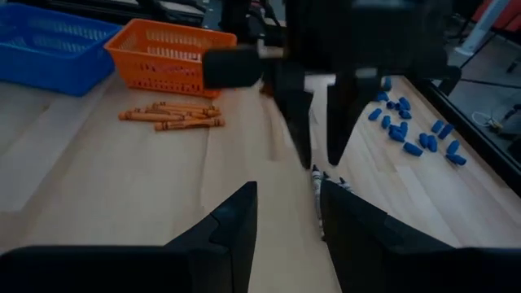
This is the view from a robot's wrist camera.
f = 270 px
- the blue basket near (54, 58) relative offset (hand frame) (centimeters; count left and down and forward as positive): (24, -5, 20)
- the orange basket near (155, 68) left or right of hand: left
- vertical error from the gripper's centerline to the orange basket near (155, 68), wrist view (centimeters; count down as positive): -3
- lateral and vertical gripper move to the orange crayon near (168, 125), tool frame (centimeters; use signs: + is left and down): (12, 3)
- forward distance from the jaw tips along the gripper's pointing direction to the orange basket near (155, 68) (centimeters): 25
